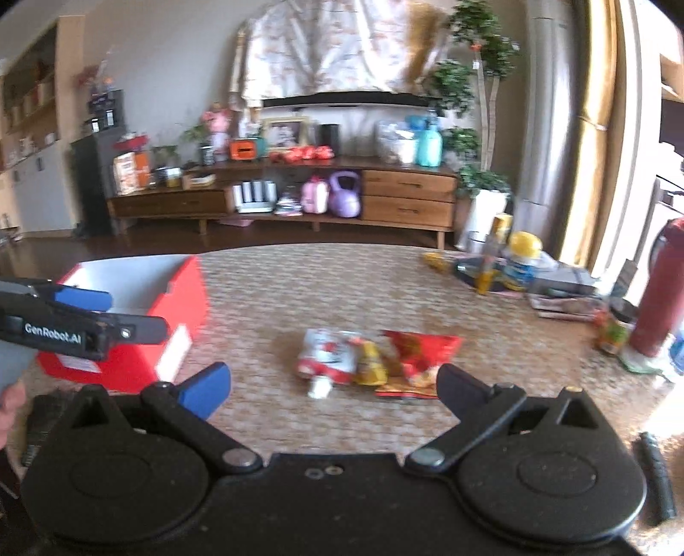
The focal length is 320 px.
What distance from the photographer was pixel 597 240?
1.237 m

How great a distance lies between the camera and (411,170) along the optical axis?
158.1 centimetres

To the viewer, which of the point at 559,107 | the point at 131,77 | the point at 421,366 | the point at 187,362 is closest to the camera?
the point at 421,366

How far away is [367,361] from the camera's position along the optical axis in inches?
15.03

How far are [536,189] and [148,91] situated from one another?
9.251 ft

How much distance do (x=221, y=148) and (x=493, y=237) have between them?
1.988 m

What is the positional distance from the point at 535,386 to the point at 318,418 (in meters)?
0.300

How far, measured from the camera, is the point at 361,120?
180.8cm

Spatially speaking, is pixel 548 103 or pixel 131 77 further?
pixel 131 77

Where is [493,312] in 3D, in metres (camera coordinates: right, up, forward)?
(0.281, -0.036, 0.517)

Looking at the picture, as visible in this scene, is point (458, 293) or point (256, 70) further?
point (256, 70)

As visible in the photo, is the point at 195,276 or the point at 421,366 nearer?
the point at 421,366

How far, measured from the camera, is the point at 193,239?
2038 millimetres

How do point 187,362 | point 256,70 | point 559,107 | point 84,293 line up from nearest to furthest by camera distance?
point 84,293 < point 187,362 < point 559,107 < point 256,70

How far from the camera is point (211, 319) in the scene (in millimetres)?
514

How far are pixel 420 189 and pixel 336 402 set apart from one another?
1.493 meters

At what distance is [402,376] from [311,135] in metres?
1.894

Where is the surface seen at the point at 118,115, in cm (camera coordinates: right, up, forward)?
(-184.5, 149.8, 193.0)

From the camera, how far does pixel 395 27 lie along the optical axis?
1.318 meters

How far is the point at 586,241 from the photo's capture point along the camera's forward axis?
1289 millimetres

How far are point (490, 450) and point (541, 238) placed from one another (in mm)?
1852

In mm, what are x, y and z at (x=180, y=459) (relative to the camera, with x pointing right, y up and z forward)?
(-31, -34, 52)

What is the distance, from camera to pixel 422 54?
140.3 cm
